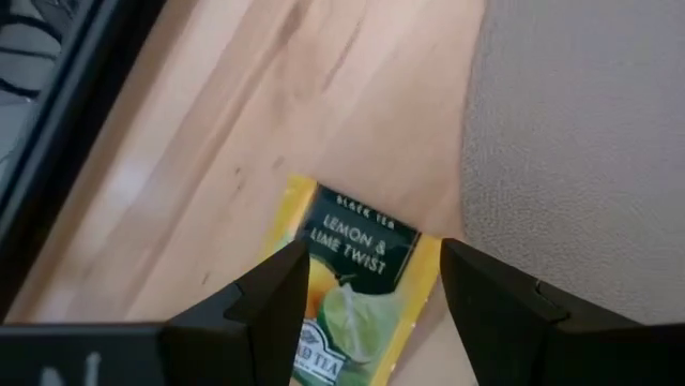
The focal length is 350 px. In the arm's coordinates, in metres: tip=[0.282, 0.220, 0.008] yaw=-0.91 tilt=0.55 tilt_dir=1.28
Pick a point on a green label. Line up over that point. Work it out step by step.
Green label: at (362, 241)
Going straight down, the gripper lands at: (383, 254)
Gap right in the picture ≈ -0.007 m
Gap up in the picture ≈ 0.004 m
Picture right, in the arm's axes = (cos(yaw), sin(yaw)) = (cos(-0.91), sin(-0.91)) = (0.614, -0.790)
Picture up, in the arm's axes = (-sin(yaw), cos(yaw)) = (0.790, 0.614)
Move = gap right × picture right + gap up × picture up = -0.007 × (0.614, -0.790) + 0.004 × (0.790, 0.614) = (-0.001, 0.008) m
Goal = tip + move = (0.282, 0.220) + (-0.001, 0.008) = (0.281, 0.228) m
Distance to move = √((-0.001)² + 0.008²) = 0.008 m
Lined up before the move (within 0.02 m)? 0.008 < 0.02, so yes
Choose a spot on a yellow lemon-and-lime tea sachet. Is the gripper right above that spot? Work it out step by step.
Yellow lemon-and-lime tea sachet: at (375, 263)
Going straight down, the gripper lands at: (383, 254)
Gap right in the picture ≈ -0.002 m
Gap up in the picture ≈ -0.003 m
Picture right, in the arm's axes = (cos(yaw), sin(yaw)) = (cos(-0.91), sin(-0.91)) = (0.614, -0.790)
Picture up, in the arm's axes = (-sin(yaw), cos(yaw)) = (0.790, 0.614)
Move = gap right × picture right + gap up × picture up = -0.002 × (0.614, -0.790) + (-0.003) × (0.790, 0.614) = (-0.004, 0.000) m
Goal = tip + move = (0.282, 0.220) + (-0.004, 0.000) = (0.278, 0.220) m
Distance to move = √((-0.004)² + 0.000²) = 0.004 m
Lined up (within 0.02 m)? 0.004 < 0.02, so yes
